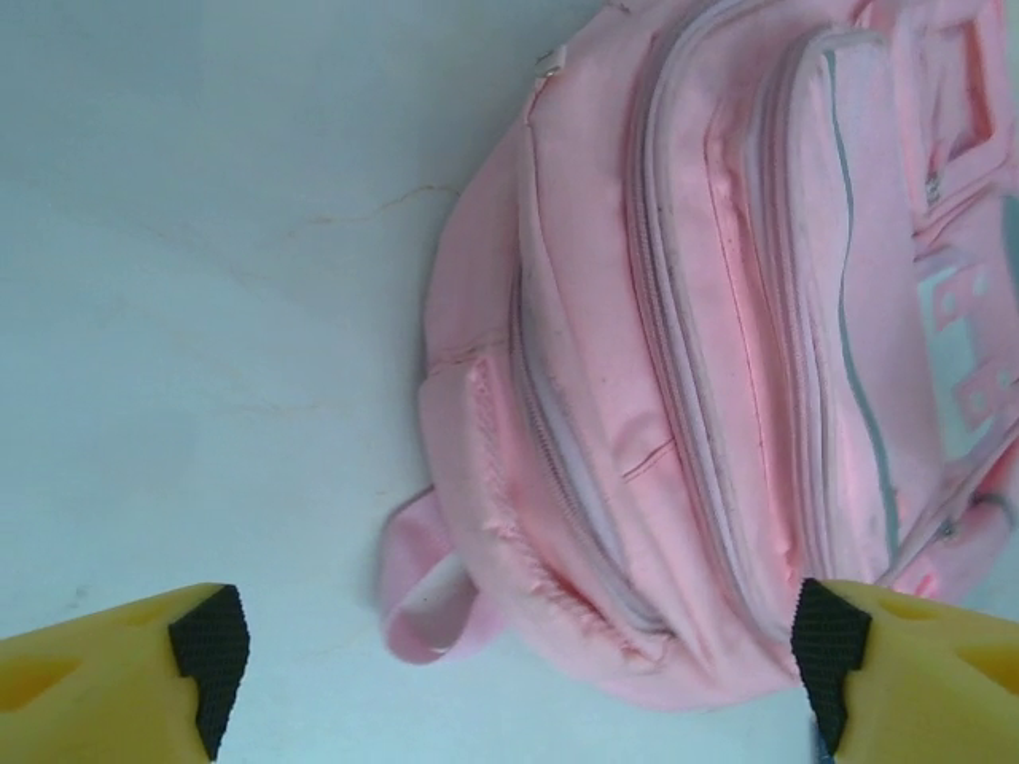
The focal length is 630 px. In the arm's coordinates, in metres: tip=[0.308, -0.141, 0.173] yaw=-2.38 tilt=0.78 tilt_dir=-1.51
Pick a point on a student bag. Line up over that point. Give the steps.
Student bag: at (718, 366)
Spot straight below the gripper: (292, 525)
Gap right in the picture ≈ 0.112 m
Gap up in the picture ≈ 0.051 m
Picture right, in the arm's axes = (cos(yaw), sin(yaw)) = (cos(-2.38), sin(-2.38)) = (-0.724, -0.690)
Picture up, in the arm's axes = (-sin(yaw), cos(yaw)) = (0.690, -0.724)
Move = gap right × picture right + gap up × picture up = 0.112 × (-0.724, -0.690) + 0.051 × (0.690, -0.724) = (-0.046, -0.114) m
New position = tip + move = (0.308, -0.141) + (-0.046, -0.114) = (0.262, -0.255) m
Length of the move = √((-0.046)² + (-0.114)²) = 0.123 m
Already lined up (within 0.02 m)? 0.123 ≥ 0.02, so no
